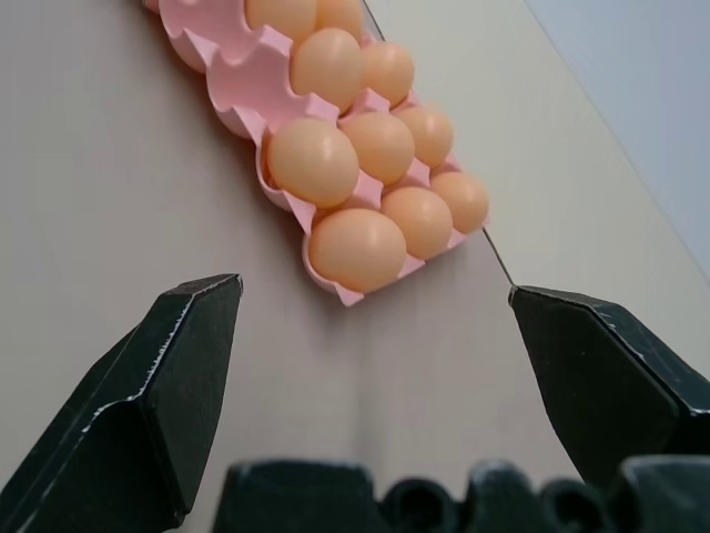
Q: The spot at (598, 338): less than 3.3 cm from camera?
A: no
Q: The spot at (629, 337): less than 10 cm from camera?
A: yes
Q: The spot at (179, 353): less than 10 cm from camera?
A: yes
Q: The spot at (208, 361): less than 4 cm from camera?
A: no
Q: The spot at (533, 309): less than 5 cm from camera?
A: no
